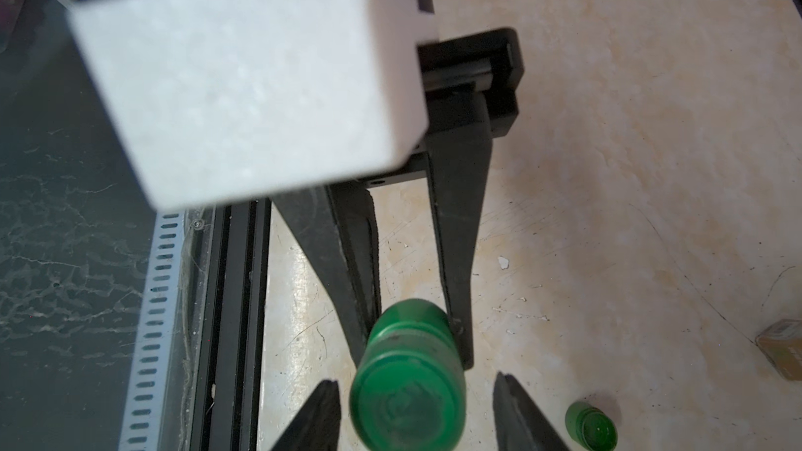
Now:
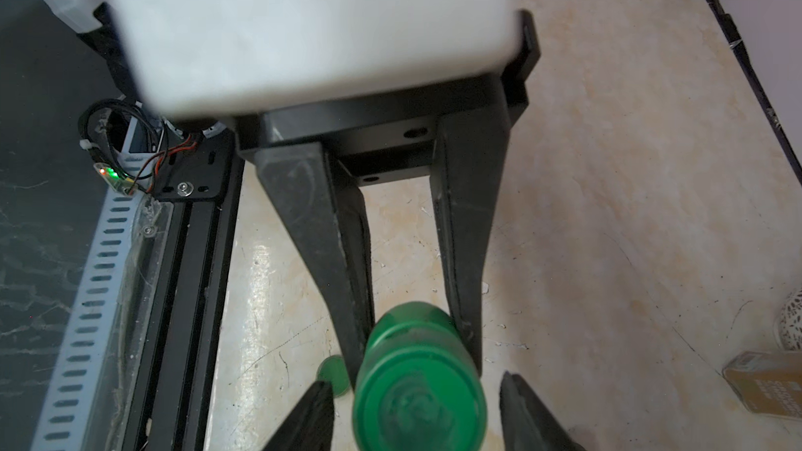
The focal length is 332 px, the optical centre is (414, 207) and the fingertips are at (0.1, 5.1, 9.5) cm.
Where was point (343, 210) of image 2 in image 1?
[345, 217]
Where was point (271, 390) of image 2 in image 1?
[311, 360]
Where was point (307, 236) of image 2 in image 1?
[312, 244]
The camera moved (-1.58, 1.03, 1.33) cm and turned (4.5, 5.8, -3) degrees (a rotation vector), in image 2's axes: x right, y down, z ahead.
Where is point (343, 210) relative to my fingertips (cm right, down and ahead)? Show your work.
Same point in image 1: (345, 217)
Lens distortion: small
With the camera's turn undone = (345, 217) rotated by (-4.5, -5.8, 3) degrees = (307, 239)
Parallax in x = 307 - 343 = -36 px
Pixels from centre = 307 - 414 = -107 px
Depth = (focal length * move right - pixels from centre * move ahead) / parallax = (332 * (-1.58) - (-107) * 1.33) / (-36) = (-524.56 - (-142.31)) / (-36) = -382.25 / (-36) = 10.6 cm
Right of the camera = (x - centre x) * depth / focal length = (343 - 414) * 10.6 / 332 = -2.3 cm
Down from the camera = (y - centre y) * depth / focal length = (210 - 207) * 10.6 / 332 = 0.1 cm
Offset = (right, down, depth) - fingertips = (-2.3, 0.1, 10.6) - (0.1, 5.1, 9.5) = (-2.4, -5.0, 1.1) cm
Between the fingers? no
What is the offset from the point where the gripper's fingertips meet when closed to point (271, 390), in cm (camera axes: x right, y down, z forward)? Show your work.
Same point in image 1: (311, 360)
Lens distortion: small, but non-square pixels can throw off triangulation
Depth by eye ~ 30.0 cm
Right of the camera ~ -13.0 cm
Down from the camera ~ 15.5 cm
Offset = (right, down, depth) - fingertips = (-13.0, 15.5, 30.0) - (0.1, 5.1, 9.5) = (-13.1, 10.4, 20.5) cm
Between the fingers? no
